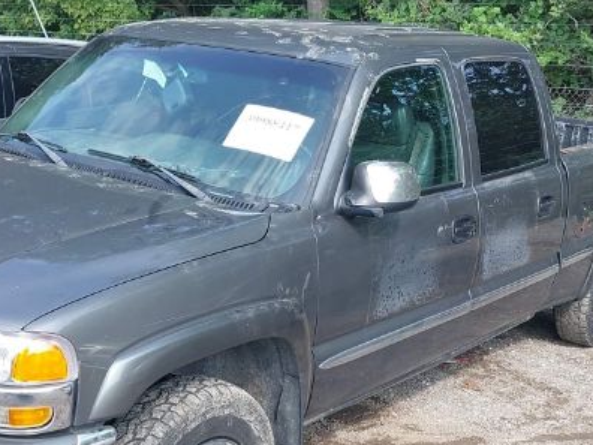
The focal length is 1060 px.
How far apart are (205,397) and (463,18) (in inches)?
360

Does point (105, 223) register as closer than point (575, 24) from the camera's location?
Yes

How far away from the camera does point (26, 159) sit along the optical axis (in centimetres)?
433

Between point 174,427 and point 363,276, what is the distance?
1.15 metres

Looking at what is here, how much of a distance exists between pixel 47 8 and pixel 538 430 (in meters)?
11.8

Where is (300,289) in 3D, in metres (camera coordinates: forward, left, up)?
(3.84, -0.01, -0.25)

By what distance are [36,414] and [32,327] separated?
0.85 feet

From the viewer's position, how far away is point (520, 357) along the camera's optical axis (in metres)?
6.56

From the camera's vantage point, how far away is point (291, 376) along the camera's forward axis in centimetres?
395

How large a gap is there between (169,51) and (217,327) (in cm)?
168

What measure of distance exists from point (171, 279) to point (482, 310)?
2.22 metres

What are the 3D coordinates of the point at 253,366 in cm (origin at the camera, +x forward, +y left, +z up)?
(385, 16, -53)

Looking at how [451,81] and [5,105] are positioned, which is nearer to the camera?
[451,81]

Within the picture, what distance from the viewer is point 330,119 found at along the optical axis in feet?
13.7

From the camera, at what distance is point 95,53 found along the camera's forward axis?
195 inches

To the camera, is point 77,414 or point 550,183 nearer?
point 77,414

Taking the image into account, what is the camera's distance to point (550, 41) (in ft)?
36.5

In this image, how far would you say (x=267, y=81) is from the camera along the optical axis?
435cm

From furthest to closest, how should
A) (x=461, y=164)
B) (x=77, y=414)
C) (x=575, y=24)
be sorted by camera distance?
(x=575, y=24) > (x=461, y=164) > (x=77, y=414)

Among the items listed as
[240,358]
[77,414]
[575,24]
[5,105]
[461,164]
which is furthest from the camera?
[575,24]

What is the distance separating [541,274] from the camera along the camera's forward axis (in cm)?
563

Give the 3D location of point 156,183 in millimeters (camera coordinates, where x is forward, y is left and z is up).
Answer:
(4025, 535, 148)

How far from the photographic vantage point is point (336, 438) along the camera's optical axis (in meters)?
5.08
